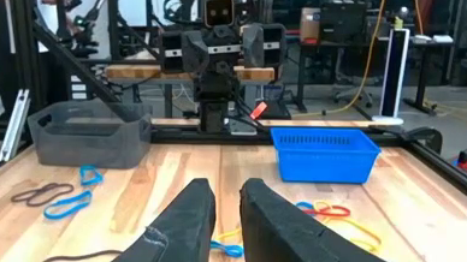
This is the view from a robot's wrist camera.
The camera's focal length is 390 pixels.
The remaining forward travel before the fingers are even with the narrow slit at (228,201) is 376 mm.
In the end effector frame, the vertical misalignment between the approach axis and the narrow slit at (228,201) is 224 mm down.
